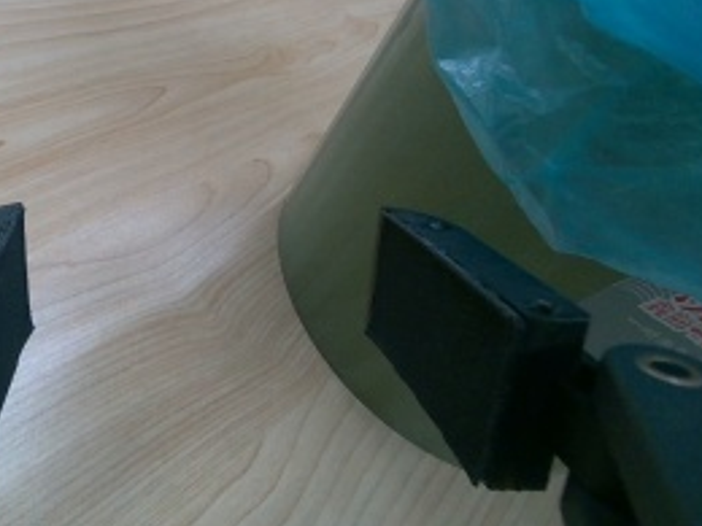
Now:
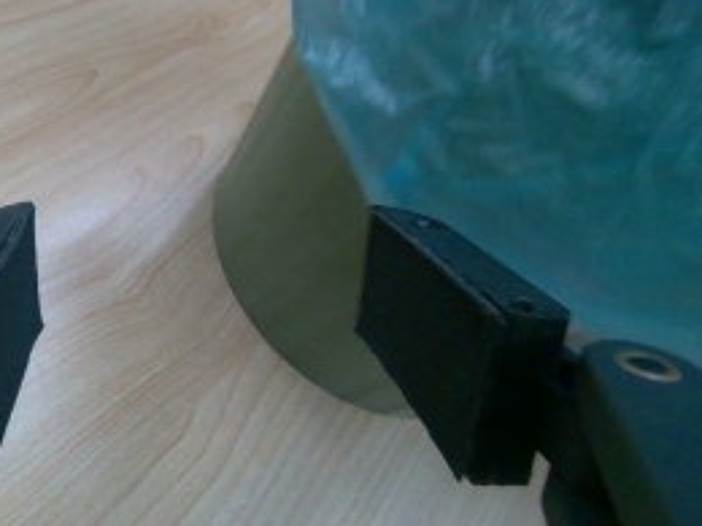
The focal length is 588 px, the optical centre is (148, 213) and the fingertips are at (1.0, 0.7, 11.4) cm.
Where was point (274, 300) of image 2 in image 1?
[344, 334]
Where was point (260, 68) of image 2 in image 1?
[328, 103]
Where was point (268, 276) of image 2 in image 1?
[337, 309]
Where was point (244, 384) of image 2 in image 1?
[316, 418]
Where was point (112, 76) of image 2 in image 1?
[180, 94]
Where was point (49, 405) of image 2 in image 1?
[104, 417]
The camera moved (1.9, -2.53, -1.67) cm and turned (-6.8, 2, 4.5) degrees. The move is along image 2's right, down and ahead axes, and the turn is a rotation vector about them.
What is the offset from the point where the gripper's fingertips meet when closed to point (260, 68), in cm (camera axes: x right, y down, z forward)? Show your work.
In image 1: (328, 103)
Lens distortion: small
With the camera's turn undone = (328, 103) rotated by (6.8, -2, -4.5) degrees = (299, 17)
Shift in y = 17 - 68 = -51 px
Pixels from centre = 17 - 213 = -196 px
Depth = (focal length * move down - pixels from centre * move ahead) / shift = (588 * (-2.53) - (-196) * (-1.67)) / (-51) = (-1487.64 - 327.32) / (-51) = -1814.96 / (-51) = 35.6 cm
Right of the camera = (x - centre x) * depth / focal length = (260 - 148) * 35.6 / 588 = 6.8 cm
Down from the camera = (y - centre y) * depth / focal length = (68 - 213) * 35.6 / 588 = -8.8 cm
From the fingertips = (right, down, depth) - fingertips = (6.8, -8.8, 35.6) - (1.0, 0.7, 11.4) = (5.8, -9.5, 24.2) cm
Would closing now pinch that exact spot? no
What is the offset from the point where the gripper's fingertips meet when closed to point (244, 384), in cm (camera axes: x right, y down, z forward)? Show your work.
In image 1: (316, 418)
Lens distortion: small
With the camera's turn undone = (316, 418) rotated by (6.8, -2, -4.5) degrees = (301, 329)
Shift in x = 301 - 244 = 57 px
Pixels from centre = 301 - 148 = 153 px
Depth = (focal length * move right - pixels from centre * move ahead) / shift = (588 * 1.9 - 153 * (-1.67)) / 57 = (1117.2 - (-255.51)) / 57 = 1372.71 / 57 = 24.1 cm
Right of the camera = (x - centre x) * depth / focal length = (244 - 148) * 24.1 / 588 = 3.9 cm
Down from the camera = (y - centre y) * depth / focal length = (384 - 213) * 24.1 / 588 = 7.0 cm
From the fingertips = (right, down, depth) - fingertips = (3.9, 7.0, 24.1) - (1.0, 0.7, 11.4) = (2.9, 6.3, 12.7) cm
Would closing now pinch that exact spot? no
